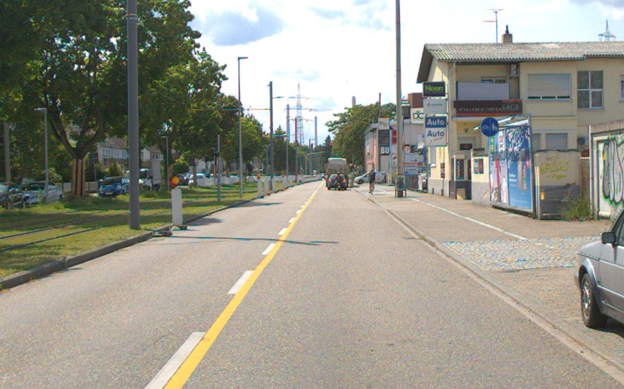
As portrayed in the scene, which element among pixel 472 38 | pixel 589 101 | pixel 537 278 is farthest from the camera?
pixel 472 38

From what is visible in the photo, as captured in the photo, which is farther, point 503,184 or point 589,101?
point 589,101

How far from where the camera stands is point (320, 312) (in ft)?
34.3

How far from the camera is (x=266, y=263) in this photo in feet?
53.1

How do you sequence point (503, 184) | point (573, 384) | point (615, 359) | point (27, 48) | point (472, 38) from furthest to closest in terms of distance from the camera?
point (472, 38) → point (27, 48) → point (503, 184) → point (615, 359) → point (573, 384)

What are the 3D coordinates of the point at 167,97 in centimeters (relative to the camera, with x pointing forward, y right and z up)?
(7099, -1083, 694)

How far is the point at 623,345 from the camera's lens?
27.7ft

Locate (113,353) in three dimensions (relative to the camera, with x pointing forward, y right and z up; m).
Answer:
(8.37, -1.74, -1.33)

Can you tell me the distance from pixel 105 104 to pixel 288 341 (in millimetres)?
49955

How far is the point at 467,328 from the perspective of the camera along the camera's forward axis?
31.0 feet

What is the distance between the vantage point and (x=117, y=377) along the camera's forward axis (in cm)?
725

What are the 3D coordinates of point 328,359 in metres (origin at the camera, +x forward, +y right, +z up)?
(7.93, 0.14, -1.32)

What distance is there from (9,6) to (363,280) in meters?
28.4

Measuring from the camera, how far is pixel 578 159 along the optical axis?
2887 cm

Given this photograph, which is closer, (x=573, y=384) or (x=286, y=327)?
(x=573, y=384)

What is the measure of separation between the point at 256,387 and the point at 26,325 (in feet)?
14.5

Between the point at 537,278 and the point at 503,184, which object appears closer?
the point at 537,278

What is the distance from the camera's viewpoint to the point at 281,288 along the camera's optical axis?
12.5 meters

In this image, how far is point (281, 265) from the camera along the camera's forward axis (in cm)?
1539

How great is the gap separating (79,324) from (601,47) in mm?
45674

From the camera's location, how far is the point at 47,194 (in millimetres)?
45953

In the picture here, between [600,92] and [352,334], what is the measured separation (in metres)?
45.9

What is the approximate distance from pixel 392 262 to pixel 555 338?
7450 mm
